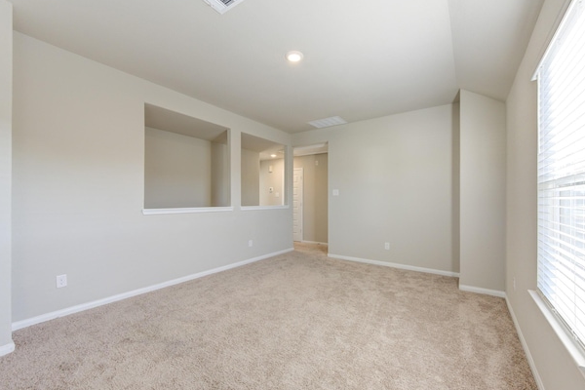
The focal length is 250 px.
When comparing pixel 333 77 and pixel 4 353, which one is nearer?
pixel 4 353

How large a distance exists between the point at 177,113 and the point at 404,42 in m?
2.88

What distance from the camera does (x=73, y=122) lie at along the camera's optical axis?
8.23ft

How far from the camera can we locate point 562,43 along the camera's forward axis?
132 centimetres

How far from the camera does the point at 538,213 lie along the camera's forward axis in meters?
1.65

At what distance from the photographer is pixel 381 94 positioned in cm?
338

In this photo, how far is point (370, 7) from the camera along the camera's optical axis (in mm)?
1846

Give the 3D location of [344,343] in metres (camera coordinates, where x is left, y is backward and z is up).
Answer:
(-0.41, -1.94, -1.17)

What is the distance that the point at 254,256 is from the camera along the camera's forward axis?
15.0 feet

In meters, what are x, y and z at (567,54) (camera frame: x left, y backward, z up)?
(-1.38, -1.25, 0.70)

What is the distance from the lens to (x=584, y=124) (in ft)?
3.46

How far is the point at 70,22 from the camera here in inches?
82.3

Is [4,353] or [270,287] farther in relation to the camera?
[270,287]

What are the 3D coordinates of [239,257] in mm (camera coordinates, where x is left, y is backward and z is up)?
(913, -4276, -1086)

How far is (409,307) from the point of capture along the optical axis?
8.52 ft

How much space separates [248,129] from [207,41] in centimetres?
220

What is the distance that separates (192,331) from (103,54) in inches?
110

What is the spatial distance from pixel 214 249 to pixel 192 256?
0.39 metres

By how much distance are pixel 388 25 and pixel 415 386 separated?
102 inches

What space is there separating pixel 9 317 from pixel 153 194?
2.90 metres

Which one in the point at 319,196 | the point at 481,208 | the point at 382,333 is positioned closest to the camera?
the point at 382,333

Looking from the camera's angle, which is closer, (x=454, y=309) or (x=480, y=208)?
(x=454, y=309)

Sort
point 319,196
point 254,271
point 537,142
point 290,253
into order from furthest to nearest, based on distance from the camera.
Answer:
point 319,196 → point 290,253 → point 254,271 → point 537,142
